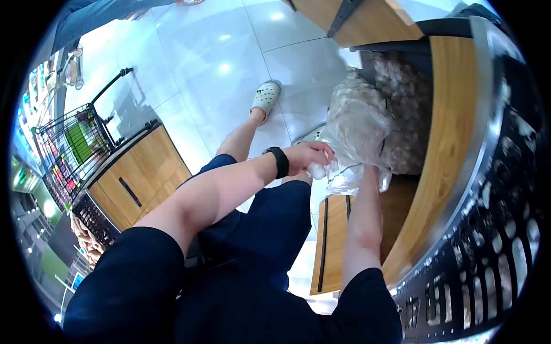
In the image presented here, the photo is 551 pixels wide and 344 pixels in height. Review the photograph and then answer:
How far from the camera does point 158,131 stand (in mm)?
1114

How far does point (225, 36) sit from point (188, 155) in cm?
93.4

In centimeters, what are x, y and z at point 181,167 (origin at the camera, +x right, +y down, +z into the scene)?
(-81.1, -3.7, 130.0)

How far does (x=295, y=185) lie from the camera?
2.125ft

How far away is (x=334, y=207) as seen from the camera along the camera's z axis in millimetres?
1099

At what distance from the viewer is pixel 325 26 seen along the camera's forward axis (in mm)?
530

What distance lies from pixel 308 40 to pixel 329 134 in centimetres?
56.0

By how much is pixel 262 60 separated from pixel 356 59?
1.547 ft

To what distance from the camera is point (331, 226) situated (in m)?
1.005

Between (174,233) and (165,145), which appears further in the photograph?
(165,145)

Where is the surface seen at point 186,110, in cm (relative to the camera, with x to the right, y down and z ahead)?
(-64.0, -43.0, 103.5)

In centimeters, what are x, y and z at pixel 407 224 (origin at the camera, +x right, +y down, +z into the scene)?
(24.5, 9.9, 25.9)

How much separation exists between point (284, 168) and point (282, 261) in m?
0.263

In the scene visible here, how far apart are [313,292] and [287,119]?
3.125 ft

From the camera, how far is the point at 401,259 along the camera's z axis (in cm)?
26.9

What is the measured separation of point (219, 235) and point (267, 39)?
0.860 meters

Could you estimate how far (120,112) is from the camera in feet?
3.927

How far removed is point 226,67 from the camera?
80.8 cm

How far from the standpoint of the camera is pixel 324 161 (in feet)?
1.218
